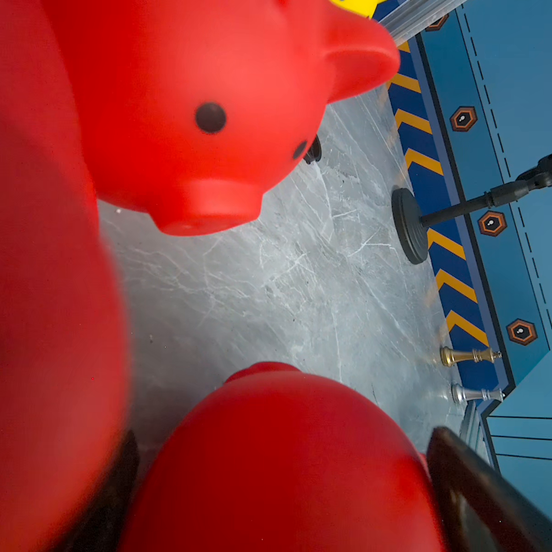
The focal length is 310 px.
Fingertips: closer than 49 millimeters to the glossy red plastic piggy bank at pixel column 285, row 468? yes
